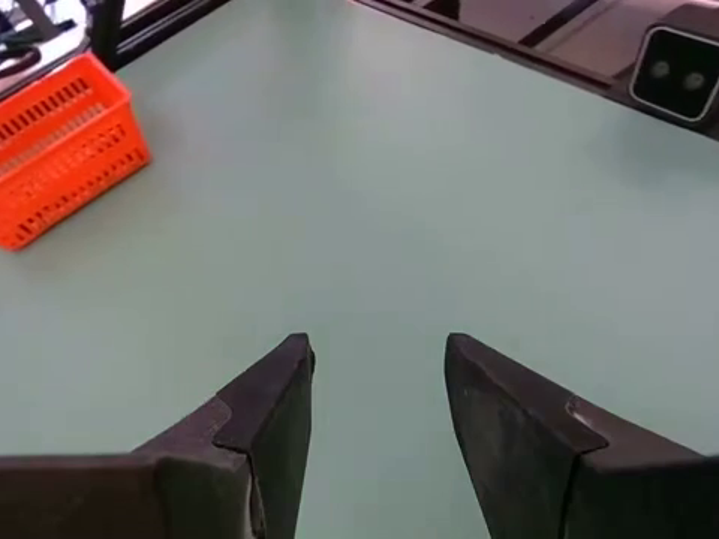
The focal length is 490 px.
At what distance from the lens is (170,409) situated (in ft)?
0.778

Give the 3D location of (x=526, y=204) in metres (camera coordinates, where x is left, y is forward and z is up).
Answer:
(-0.090, 0.268, 0.035)

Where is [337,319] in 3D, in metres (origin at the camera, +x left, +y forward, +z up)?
(0.011, 0.249, -0.026)

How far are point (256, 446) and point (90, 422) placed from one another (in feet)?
0.745

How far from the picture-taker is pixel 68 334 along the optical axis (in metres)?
0.279

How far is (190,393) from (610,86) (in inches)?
12.00

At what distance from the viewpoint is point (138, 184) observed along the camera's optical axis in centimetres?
34.8

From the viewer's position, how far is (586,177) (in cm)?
27.1

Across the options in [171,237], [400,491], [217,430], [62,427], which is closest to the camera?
[217,430]

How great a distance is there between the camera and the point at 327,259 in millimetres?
273

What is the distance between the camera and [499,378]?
0.271 ft

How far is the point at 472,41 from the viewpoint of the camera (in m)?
0.371

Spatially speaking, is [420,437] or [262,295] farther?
[262,295]

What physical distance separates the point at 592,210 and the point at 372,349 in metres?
0.136

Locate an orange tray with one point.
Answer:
(33, 147)

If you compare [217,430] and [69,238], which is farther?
[69,238]

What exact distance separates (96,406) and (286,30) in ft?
1.161

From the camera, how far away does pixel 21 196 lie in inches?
12.27
